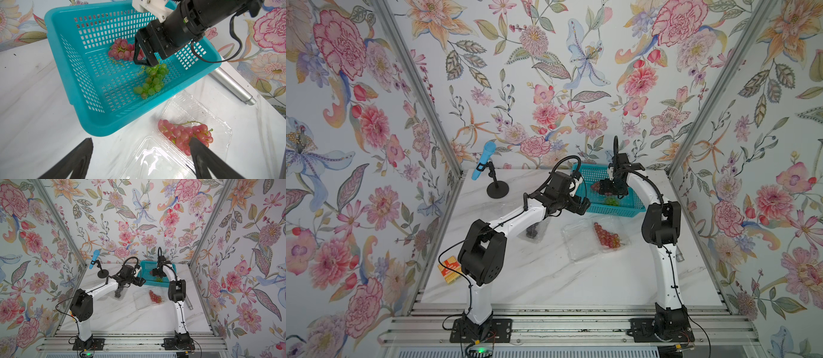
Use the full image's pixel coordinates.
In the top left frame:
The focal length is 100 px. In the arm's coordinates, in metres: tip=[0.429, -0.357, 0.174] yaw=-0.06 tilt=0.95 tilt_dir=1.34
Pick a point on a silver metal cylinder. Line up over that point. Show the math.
Silver metal cylinder: pixel (232, 86)
Going straight down, the gripper lands at: (126, 141)
Gap right in the picture: about 0.357 m
Gap up in the picture: about 0.158 m
Picture right, in the arm's axes = (cos(yaw), sin(yaw)) = (cos(-0.06), sin(-0.06)) = (0.998, -0.060)
Picture up, in the arm's axes = (-sin(yaw), cos(yaw)) = (0.060, 0.998)
Move = gap right * picture right + gap up * picture up = 0.357 * (0.998, -0.060) + 0.158 * (0.060, 0.998) = (0.366, 0.136) m
New position = tip + move = (0.429, -0.357) + (0.366, 0.136) = (0.795, -0.221) m
Distance to move = sqrt(0.366^2 + 0.136^2) = 0.390 m
Already lined up (within 0.02 m)? 0.390 >= 0.02, so no
